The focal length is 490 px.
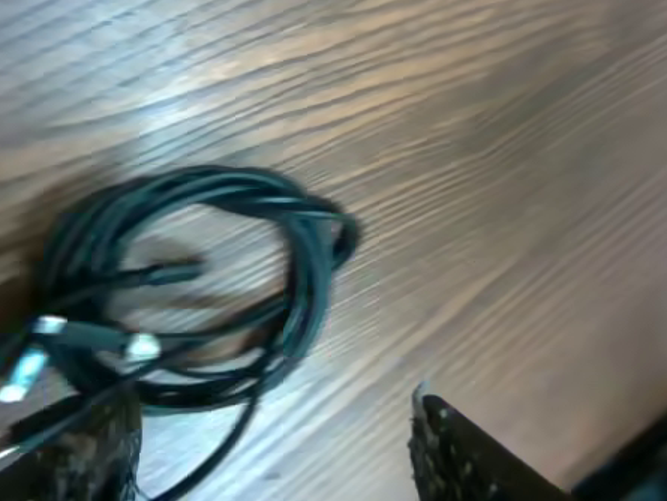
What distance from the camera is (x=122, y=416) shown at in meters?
0.080

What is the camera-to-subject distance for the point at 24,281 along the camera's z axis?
0.595ft

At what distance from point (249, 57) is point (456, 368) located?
21.2 cm

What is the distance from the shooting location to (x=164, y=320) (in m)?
0.211

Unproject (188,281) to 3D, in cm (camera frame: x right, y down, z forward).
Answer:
(-6.5, 1.4, 21.3)

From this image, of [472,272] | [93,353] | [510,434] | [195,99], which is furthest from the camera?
[510,434]

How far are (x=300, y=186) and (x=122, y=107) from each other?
85 mm

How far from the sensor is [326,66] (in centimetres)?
22.3

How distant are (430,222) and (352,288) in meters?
0.057

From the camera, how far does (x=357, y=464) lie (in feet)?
0.924

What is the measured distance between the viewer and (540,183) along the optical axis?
30.3 centimetres

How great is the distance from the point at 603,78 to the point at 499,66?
84 millimetres

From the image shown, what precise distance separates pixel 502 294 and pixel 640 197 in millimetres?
130

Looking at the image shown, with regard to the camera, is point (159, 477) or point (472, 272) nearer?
point (159, 477)

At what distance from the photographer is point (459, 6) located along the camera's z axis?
251 mm

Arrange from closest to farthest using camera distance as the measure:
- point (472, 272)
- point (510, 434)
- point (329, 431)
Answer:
point (329, 431)
point (472, 272)
point (510, 434)

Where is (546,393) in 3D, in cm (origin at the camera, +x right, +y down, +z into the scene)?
(14.4, 9.8, 34.7)

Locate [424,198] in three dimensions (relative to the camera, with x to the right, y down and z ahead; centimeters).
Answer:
(4.8, -2.8, 26.5)

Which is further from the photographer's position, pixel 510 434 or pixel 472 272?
pixel 510 434

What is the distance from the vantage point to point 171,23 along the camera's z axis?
0.188 m

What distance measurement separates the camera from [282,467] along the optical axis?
25.8cm

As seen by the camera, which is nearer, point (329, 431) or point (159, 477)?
point (159, 477)

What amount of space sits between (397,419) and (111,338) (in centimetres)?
17.9
